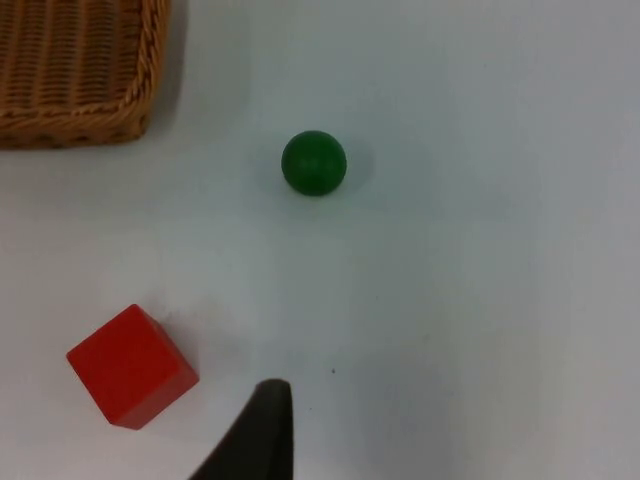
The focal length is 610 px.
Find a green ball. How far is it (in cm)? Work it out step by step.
Location: (313, 161)
Edge pixels: (314, 130), (314, 196)
Span in pixels = 196 - 130 = 66 px
True span: about 4.3 cm
Distance = focal length * true span / span in pixels = 610 * 4.3 / 66 = 39.7 cm
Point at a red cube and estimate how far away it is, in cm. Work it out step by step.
Location: (132, 366)
Edge pixels: (100, 327), (162, 410)
Span in pixels = sqrt((162 - 100)^2 + (410 - 327)^2) = 104 px
True span: about 6.3 cm
Distance = focal length * true span / span in pixels = 610 * 6.3 / 104 = 37.0 cm
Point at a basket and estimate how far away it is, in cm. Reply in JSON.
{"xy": [81, 70], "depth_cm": 44.2}
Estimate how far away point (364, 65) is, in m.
0.464
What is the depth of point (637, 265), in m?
0.404
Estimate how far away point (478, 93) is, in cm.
45.3
